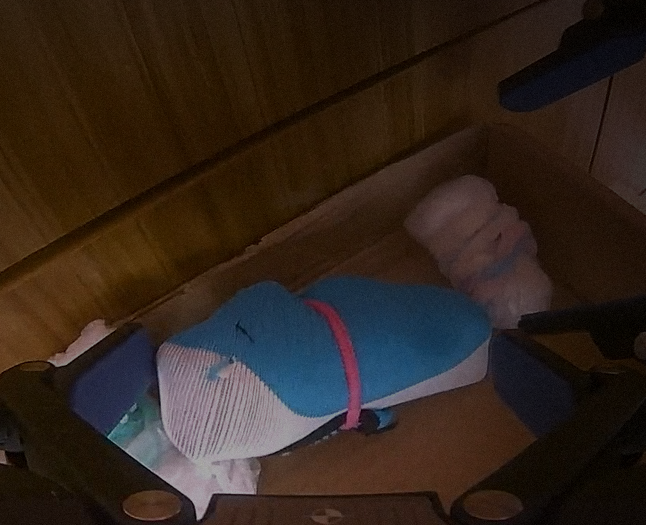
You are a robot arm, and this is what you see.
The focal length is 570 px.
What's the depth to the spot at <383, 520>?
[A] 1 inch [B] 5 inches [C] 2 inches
[C] 2 inches

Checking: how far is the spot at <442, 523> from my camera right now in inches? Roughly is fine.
2 inches

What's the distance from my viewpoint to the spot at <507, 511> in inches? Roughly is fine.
2 inches

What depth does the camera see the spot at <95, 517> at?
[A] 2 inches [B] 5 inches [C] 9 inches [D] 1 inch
[A] 2 inches

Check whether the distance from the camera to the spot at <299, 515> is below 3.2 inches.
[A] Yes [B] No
[A] Yes

